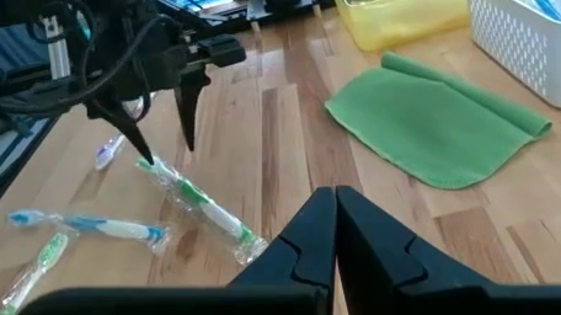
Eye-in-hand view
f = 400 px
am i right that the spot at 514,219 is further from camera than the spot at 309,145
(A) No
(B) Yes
A
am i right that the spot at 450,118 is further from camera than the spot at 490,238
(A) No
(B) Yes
B
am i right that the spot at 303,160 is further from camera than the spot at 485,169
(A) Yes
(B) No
A
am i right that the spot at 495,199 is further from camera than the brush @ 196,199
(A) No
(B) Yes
A
